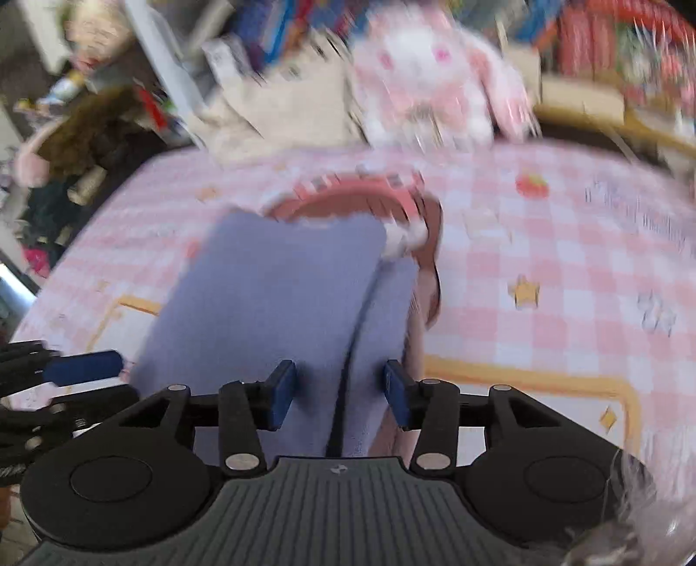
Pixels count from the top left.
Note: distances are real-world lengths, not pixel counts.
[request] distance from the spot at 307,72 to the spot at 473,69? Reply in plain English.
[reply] They're about 0.242 m apart.
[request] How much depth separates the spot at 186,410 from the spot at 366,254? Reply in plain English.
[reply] Looks like 0.106 m.
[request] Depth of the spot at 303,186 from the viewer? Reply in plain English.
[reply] It's roughly 0.358 m from the lens.
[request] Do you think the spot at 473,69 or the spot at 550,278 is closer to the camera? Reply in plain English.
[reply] Going with the spot at 550,278.
